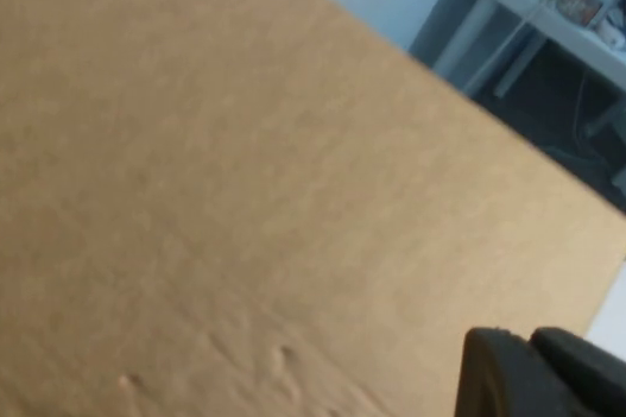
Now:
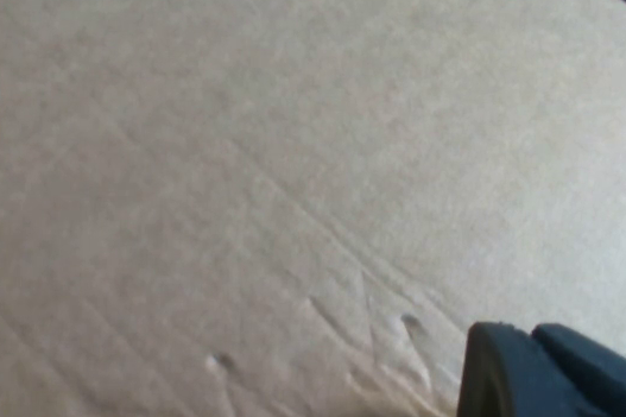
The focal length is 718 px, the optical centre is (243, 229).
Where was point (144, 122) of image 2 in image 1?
[76, 196]
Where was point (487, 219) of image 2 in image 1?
[352, 275]
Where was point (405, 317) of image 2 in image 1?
[282, 348]
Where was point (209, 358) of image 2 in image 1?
[123, 377]
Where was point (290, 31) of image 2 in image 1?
[198, 127]
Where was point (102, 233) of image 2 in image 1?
[40, 281]
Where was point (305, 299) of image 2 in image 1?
[202, 334]
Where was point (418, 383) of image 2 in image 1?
[290, 399]
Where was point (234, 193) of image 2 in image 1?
[148, 251]
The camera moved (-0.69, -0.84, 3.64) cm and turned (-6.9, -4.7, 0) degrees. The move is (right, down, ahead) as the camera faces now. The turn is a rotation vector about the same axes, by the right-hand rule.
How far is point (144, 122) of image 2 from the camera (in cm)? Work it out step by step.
In image 1: (76, 196)
Lens distortion: small
With the camera's turn undone = (76, 196) rotated by (6.9, 4.7, 0) degrees = (135, 110)
Shift in y = 110 − 122 = -12 px
Pixels from centre = 110 − 229 = -119 px
Depth = (focal length × move down − pixels from centre × move ahead) / shift = (718 × (-0.84) − (-119) × 3.64) / (-12) = (-603.12 − (-433.16)) / (-12) = -169.96 / (-12) = 14.2 cm
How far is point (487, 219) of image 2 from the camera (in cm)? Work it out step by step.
In image 1: (352, 275)
Lens distortion: small
With the camera's turn undone = (352, 275) rotated by (6.9, 4.7, 0) degrees = (413, 188)
Shift in x = 413 − 487 = -74 px
Pixels from centre = 413 − 243 = 170 px
Depth = (focal length × move right − pixels from centre × move ahead) / shift = (718 × (-0.69) − 170 × 3.64) / (-74) = (-495.42 − 618.8) / (-74) = -1114.22 / (-74) = 15.1 cm
